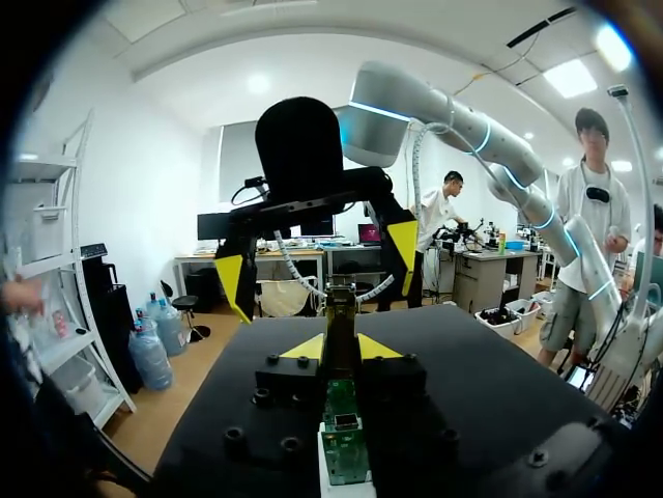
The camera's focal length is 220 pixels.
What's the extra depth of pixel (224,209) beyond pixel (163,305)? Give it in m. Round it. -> 1.4
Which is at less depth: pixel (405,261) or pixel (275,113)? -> pixel (405,261)
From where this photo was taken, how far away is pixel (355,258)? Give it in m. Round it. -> 2.7
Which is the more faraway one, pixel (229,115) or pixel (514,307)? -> pixel (229,115)
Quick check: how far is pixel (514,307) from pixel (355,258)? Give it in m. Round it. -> 2.0
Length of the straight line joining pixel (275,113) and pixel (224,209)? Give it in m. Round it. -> 3.1
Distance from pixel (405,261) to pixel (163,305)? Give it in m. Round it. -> 2.0
